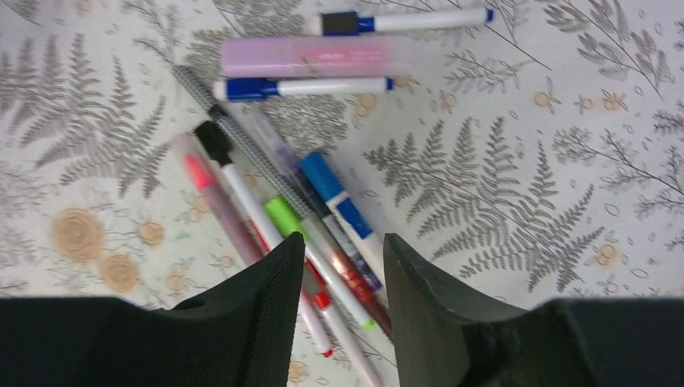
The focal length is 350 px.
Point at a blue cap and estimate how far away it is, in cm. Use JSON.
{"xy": [323, 181], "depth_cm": 21.8}
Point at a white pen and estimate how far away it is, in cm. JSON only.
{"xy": [238, 89], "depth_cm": 21.9}
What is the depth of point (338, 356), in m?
0.242
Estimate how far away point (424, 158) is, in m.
0.225
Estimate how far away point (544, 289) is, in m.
0.226
